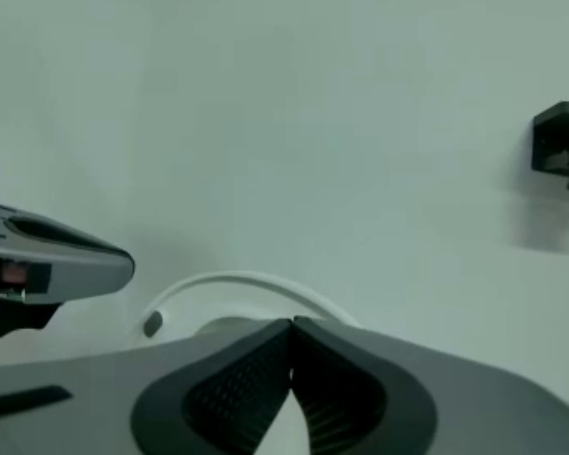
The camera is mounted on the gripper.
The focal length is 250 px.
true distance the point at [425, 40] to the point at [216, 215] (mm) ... 591
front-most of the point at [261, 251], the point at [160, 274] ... point at [261, 251]
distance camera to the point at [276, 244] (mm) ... 537
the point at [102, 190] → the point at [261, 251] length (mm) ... 534
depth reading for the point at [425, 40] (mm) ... 354
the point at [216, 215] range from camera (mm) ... 596
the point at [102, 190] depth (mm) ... 662
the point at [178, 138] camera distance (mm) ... 624
